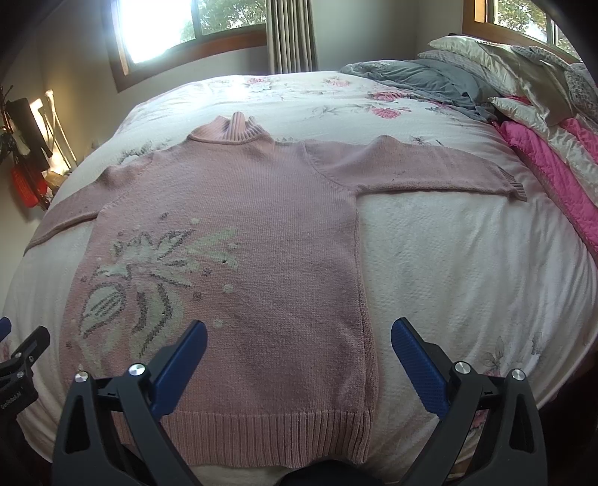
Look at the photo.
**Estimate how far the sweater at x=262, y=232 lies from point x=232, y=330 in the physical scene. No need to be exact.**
13 cm

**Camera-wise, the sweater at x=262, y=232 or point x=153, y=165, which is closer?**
the sweater at x=262, y=232

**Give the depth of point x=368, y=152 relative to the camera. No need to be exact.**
38 cm

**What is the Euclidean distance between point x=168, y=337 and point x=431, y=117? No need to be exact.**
73 cm

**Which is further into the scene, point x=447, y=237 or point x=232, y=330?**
point x=447, y=237

